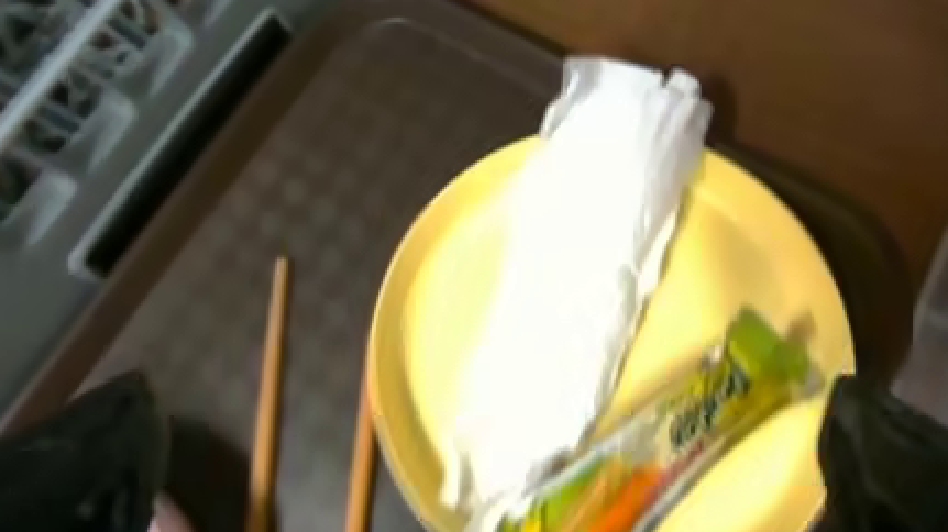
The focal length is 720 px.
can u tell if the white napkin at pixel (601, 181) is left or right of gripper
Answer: Right
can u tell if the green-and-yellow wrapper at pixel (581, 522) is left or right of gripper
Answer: Right
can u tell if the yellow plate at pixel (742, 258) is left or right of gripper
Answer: Right
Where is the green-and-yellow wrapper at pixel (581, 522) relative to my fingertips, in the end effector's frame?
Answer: Right: 3.4 centimetres / down: 14.6 centimetres / forward: 10.7 centimetres
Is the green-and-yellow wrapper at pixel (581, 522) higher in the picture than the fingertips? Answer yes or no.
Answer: No
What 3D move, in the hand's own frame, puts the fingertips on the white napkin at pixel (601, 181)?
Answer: Right: 4.6 centimetres / down: 5.0 centimetres / forward: 18.7 centimetres
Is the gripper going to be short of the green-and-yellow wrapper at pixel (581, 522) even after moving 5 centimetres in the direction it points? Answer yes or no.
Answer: Yes
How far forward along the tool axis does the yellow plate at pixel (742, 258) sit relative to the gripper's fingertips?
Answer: 18.2 centimetres
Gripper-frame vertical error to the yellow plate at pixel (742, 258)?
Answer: Down: 8.2 centimetres
